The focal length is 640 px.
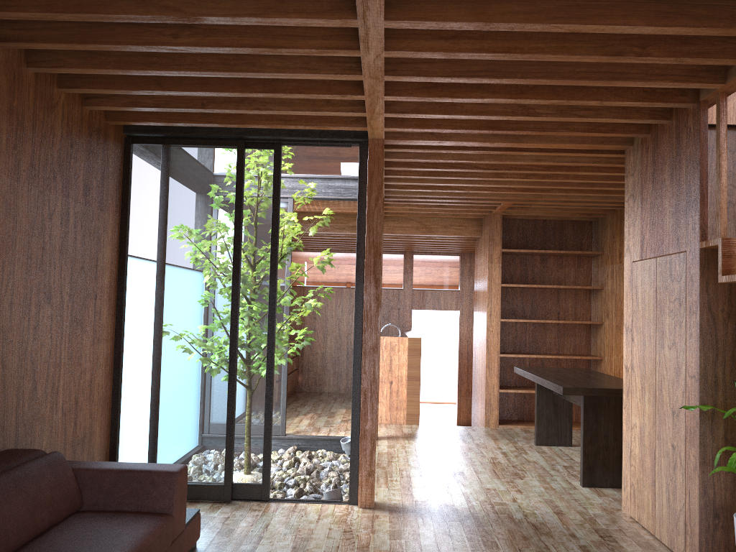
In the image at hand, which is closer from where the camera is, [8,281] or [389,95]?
[8,281]

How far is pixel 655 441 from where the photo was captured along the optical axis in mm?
3564

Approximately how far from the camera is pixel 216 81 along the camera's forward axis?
10.6ft

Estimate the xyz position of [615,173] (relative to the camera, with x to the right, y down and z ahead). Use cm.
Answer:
(179, -80, 480)

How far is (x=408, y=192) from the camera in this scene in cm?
593

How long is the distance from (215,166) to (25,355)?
5.36 feet

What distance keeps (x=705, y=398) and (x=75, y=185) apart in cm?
342

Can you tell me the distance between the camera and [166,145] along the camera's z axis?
4071mm

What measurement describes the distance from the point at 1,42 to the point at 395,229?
5041 mm

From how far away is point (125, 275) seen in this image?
13.2 feet

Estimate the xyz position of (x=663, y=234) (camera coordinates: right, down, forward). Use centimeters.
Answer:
(158, -25, 353)

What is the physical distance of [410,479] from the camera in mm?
4605

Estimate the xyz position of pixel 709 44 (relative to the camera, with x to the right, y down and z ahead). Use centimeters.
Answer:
(137, -97, 265)

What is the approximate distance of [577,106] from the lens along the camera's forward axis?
3487mm

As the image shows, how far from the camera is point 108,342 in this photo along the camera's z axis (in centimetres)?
392

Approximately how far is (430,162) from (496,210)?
2011 mm

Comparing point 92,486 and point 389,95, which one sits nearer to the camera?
point 92,486

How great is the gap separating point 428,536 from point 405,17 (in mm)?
2605

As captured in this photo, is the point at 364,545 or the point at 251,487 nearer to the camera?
the point at 364,545

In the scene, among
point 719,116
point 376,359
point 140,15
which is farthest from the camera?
point 376,359

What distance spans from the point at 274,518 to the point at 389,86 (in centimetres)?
248

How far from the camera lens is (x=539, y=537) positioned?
349 cm

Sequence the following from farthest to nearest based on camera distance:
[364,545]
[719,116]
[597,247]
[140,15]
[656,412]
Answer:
1. [597,247]
2. [656,412]
3. [364,545]
4. [719,116]
5. [140,15]
